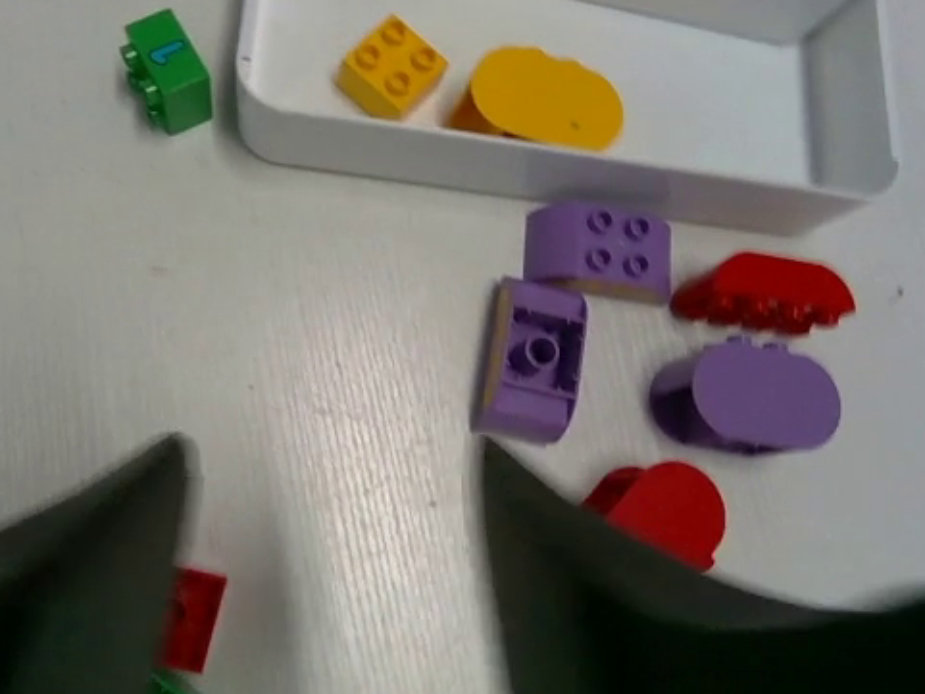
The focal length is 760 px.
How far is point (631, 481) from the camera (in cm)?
27.5
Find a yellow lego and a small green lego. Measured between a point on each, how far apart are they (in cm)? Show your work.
Yellow lego: at (393, 68), depth ≈ 30.0 cm
Small green lego: at (166, 70), depth ≈ 27.5 cm
Difference in the image plane ≈ 8.5 cm
Depth difference = 30.0 - 27.5 = 2.5 cm
Distance = √(difference in the image plane² + depth difference²) = √(8.5² + 2.5²) = 8.9 cm
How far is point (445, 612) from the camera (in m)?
0.282
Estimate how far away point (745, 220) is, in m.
0.322
